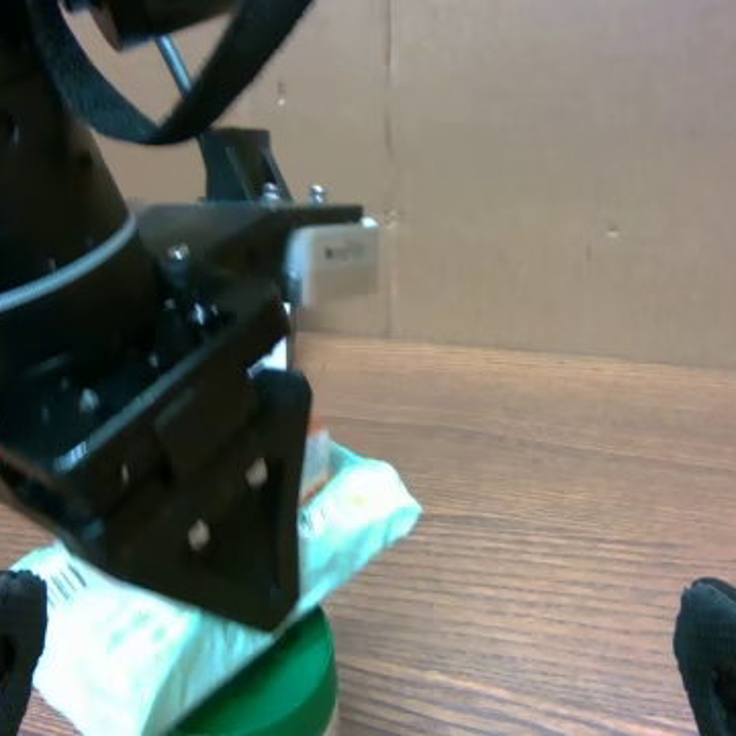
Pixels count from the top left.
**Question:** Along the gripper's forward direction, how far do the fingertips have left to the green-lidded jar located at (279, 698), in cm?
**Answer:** Around 6.7 cm to go.

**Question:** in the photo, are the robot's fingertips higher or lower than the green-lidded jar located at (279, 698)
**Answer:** The robot's fingertips are higher in the photo.

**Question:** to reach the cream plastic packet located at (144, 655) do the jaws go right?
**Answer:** nope

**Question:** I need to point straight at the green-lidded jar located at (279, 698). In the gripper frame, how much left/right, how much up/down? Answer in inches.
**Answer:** It's 1.0 in left and 4.0 in down.

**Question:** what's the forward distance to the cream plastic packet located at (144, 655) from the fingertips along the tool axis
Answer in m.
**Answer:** 0.049 m ahead.

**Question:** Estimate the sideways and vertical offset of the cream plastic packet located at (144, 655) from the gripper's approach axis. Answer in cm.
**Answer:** You'd move 5.5 cm left and 6.4 cm down.

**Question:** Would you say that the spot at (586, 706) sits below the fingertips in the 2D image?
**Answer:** Yep.

